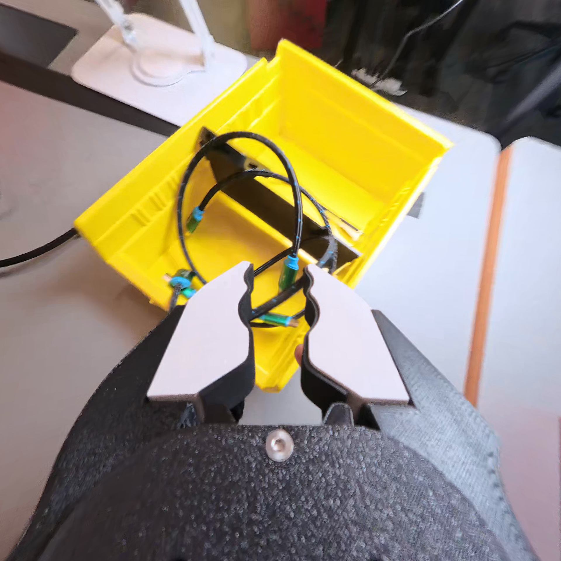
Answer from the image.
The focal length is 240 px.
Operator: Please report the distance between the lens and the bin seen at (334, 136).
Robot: 29.5 cm
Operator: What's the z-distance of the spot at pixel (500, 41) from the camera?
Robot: 149.6 cm
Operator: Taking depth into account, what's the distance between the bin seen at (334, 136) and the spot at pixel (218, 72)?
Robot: 23.2 cm
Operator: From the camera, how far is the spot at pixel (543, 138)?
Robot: 131.8 cm
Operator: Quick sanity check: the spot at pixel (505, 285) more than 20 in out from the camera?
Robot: no
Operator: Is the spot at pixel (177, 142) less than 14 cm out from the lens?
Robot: no
